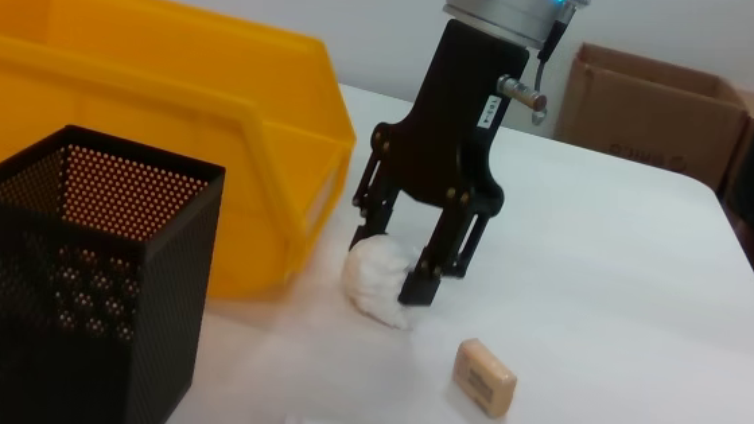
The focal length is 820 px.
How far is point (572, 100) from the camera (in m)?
2.655
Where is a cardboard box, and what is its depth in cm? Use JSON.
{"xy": [646, 115], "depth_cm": 255.5}
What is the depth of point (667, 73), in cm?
277.7
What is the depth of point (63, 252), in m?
0.286
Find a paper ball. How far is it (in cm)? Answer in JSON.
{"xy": [370, 284], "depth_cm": 45.7}
